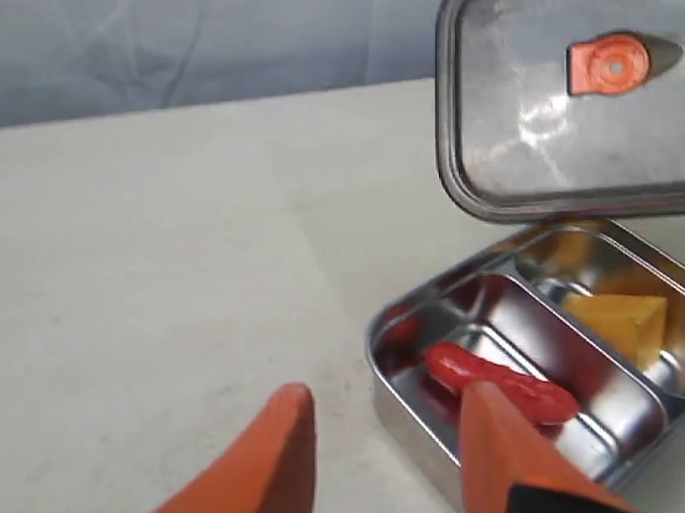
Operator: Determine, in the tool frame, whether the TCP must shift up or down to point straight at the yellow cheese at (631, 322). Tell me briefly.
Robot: You'd move down.
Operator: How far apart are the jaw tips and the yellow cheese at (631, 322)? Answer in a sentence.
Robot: Right now, the yellow cheese at (631, 322) is 0.315 metres from the gripper tips.
